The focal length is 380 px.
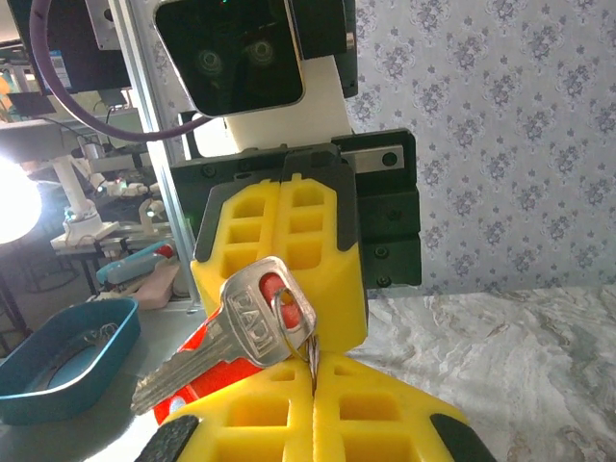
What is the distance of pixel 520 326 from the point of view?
59.9 cm

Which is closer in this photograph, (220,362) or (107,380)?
(220,362)

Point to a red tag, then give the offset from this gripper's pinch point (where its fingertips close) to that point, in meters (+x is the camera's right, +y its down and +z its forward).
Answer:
(222, 376), offset (-0.023, 0.001, 0.000)

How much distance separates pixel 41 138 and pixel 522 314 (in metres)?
1.000

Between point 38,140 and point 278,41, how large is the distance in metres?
0.884

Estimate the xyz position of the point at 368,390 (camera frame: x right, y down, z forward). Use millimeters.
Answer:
(11, 31, 72)

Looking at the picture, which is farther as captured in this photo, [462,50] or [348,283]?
[462,50]

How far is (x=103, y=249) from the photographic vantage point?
1209 mm

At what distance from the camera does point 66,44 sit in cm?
70.0

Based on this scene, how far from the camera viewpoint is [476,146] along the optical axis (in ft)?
2.175

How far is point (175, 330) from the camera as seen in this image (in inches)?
28.07

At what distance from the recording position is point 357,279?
10.3 centimetres

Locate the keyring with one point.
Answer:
(279, 305)

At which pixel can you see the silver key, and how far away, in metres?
(245, 322), 0.087 metres

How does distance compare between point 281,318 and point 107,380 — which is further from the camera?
point 107,380

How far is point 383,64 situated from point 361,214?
553mm

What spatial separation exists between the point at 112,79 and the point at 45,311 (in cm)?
237.6

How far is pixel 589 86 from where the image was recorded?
613mm

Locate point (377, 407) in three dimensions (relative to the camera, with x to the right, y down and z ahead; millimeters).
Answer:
(13, 34, 72)

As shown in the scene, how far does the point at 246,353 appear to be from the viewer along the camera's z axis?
0.086m

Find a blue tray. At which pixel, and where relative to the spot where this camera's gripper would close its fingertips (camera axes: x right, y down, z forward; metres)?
(58,356), offset (-0.451, 0.189, 0.573)
